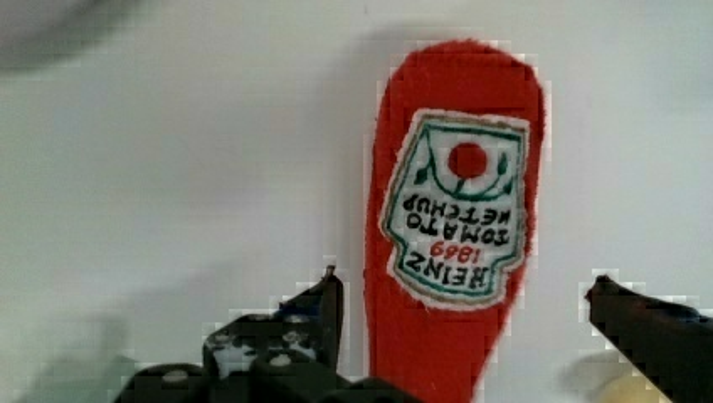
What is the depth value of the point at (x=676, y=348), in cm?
13 cm.
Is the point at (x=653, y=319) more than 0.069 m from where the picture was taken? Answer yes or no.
Yes.
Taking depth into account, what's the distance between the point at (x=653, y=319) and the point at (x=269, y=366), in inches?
4 in.
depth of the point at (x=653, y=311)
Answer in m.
0.14 m.
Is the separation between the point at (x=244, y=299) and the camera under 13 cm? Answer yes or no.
No.
